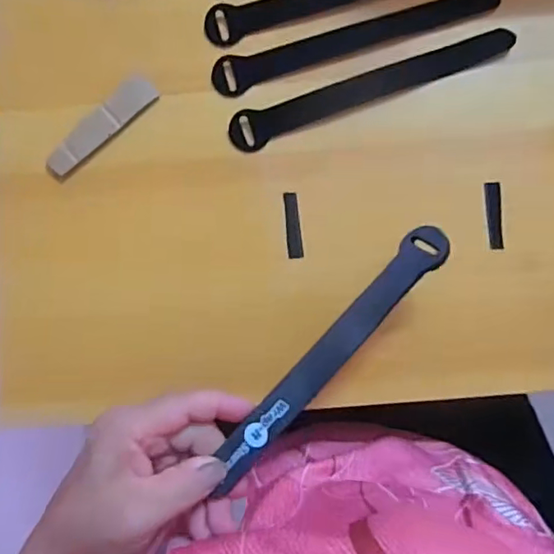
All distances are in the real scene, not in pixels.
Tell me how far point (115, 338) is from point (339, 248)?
0.780 ft

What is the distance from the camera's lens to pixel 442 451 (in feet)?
1.303

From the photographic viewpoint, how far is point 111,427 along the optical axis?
0.286 metres

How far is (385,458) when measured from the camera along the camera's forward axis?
38.4 centimetres

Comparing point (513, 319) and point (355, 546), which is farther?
point (513, 319)

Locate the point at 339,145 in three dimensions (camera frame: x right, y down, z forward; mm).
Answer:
(61, -127, 536)

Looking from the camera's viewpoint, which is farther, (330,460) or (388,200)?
(388,200)

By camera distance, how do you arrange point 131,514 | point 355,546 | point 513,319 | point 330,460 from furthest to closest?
point 513,319, point 330,460, point 131,514, point 355,546

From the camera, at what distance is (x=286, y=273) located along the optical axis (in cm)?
56.9

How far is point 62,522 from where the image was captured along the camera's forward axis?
0.288m

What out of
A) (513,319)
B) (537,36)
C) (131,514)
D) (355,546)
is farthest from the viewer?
(513,319)

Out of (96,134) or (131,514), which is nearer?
(131,514)

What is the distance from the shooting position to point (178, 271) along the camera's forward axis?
0.524 meters

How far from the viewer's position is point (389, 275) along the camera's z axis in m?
0.325

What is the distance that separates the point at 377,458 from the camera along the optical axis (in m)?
0.382

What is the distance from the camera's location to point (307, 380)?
32.1 centimetres

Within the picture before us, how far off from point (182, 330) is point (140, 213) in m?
0.119

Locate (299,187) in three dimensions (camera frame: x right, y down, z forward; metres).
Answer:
(0.022, -0.088, 0.550)

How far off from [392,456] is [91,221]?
0.972ft

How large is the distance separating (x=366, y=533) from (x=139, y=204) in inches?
13.24

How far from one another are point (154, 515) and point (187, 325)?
268 mm

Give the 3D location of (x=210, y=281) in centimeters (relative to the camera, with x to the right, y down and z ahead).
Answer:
(-6.6, 0.4, 54.4)

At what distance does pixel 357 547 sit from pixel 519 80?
418mm
